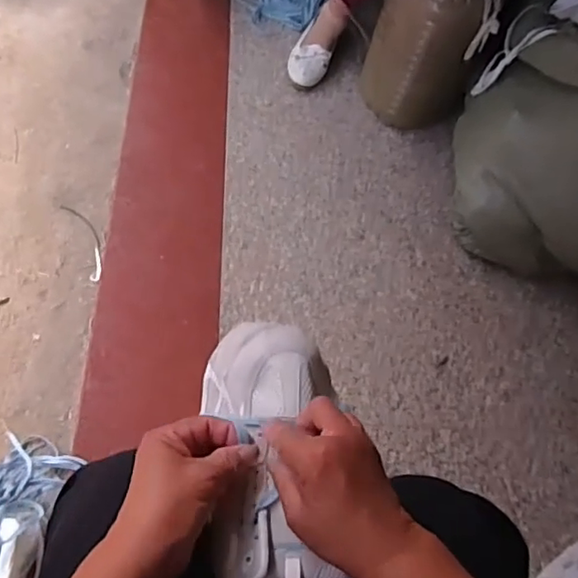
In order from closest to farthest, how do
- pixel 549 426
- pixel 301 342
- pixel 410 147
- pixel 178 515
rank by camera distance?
1. pixel 178 515
2. pixel 301 342
3. pixel 549 426
4. pixel 410 147

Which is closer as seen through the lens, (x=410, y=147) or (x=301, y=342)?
(x=301, y=342)

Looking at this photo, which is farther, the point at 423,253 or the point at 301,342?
the point at 423,253

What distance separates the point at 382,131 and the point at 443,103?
13.2cm

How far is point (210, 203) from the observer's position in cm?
110.4

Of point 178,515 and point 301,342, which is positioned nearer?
point 178,515

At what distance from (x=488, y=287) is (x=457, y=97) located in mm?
394

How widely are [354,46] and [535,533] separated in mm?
1004

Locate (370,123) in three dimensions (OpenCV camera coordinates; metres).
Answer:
(0.173, -0.359, 1.257)

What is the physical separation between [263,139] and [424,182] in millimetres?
346

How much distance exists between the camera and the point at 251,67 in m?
1.295

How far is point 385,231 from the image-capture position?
1.132 metres

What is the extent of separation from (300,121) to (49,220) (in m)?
0.565

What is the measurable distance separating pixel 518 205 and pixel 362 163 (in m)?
0.321

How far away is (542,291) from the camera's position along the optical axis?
3.750 feet

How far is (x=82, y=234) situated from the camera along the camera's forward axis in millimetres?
1051

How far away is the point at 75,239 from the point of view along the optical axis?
104.7cm

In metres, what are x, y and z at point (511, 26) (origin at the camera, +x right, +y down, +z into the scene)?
(0.422, -0.505, 1.134)

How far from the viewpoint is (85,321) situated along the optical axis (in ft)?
3.134

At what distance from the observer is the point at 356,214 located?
114.3 centimetres

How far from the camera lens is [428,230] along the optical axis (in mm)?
1148

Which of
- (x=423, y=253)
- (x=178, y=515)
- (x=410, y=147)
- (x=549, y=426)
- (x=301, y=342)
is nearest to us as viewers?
(x=178, y=515)

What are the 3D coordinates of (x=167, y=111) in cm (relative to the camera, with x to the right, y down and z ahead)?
(-26.4, -38.2, 120.9)
